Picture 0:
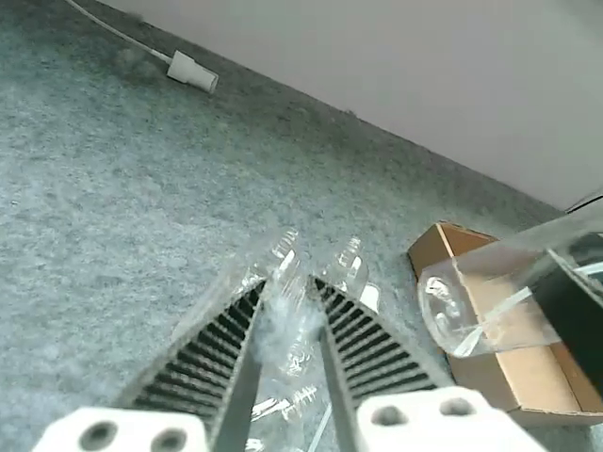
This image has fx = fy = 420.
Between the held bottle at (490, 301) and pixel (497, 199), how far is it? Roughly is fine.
486 mm
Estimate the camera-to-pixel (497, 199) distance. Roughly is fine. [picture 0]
585 mm
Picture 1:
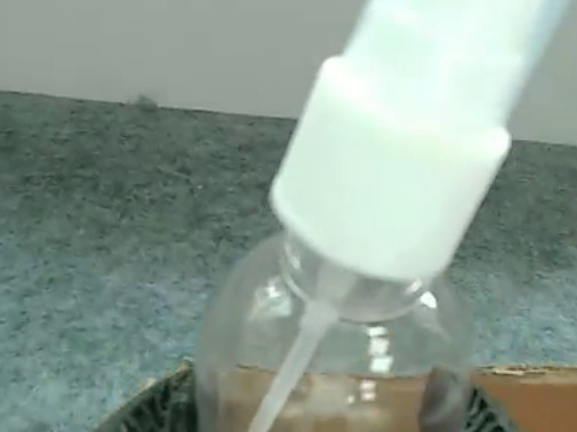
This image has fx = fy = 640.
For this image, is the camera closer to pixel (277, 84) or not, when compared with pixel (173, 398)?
No
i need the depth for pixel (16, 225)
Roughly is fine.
232 mm
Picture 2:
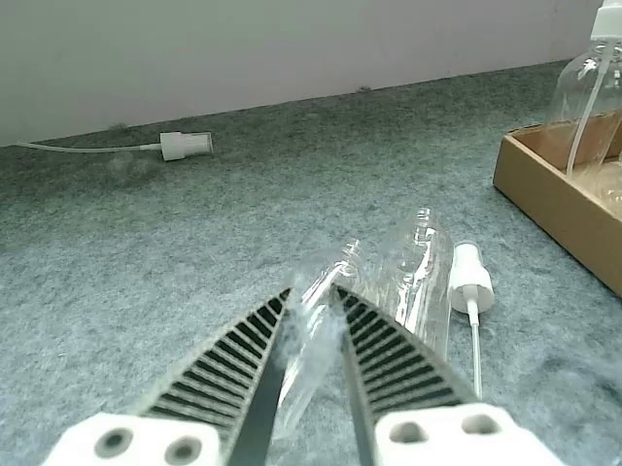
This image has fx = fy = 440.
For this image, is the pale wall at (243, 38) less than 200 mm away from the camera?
No
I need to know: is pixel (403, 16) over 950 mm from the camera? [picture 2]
No
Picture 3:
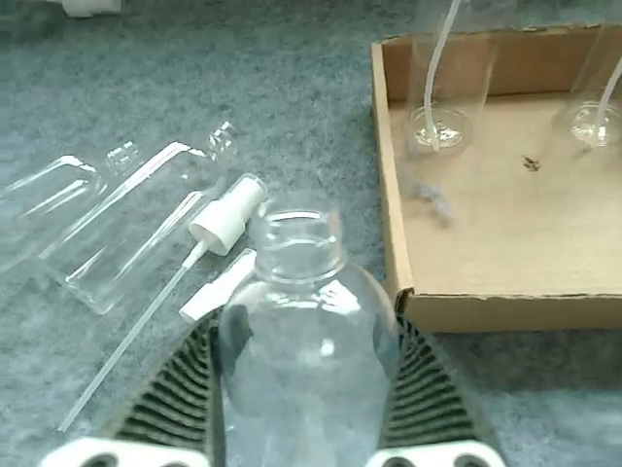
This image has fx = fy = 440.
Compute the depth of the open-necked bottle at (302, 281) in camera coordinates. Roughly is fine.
101 mm
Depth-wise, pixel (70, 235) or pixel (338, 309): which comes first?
Pixel (338, 309)
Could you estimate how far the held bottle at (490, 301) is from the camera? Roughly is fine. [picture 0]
148 mm
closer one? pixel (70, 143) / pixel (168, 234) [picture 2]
Pixel (168, 234)
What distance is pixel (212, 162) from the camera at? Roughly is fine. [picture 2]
363 mm
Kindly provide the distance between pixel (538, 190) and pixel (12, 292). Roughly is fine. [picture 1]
220 mm
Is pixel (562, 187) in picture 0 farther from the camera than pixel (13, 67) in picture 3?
Yes
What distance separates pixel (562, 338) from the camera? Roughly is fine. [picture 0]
121 mm
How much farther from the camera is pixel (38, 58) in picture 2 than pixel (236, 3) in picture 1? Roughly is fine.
80 mm
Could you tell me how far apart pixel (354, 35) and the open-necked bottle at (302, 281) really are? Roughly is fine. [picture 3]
262 mm
